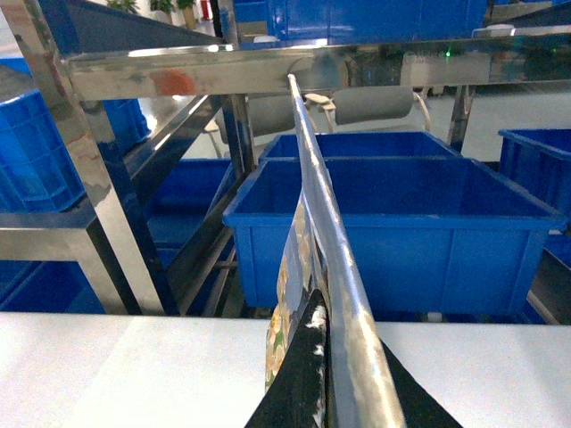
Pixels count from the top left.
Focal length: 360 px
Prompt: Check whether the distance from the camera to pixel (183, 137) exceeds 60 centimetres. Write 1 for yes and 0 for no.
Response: 1

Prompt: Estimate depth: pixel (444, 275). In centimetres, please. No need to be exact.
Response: roughly 54 centimetres

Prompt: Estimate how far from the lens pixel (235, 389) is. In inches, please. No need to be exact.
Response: roughly 17 inches

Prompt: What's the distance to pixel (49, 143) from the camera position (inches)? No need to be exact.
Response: roughly 21 inches

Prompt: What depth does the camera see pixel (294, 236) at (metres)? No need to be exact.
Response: roughly 0.17 metres

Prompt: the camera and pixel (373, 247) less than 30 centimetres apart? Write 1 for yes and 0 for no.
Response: 0

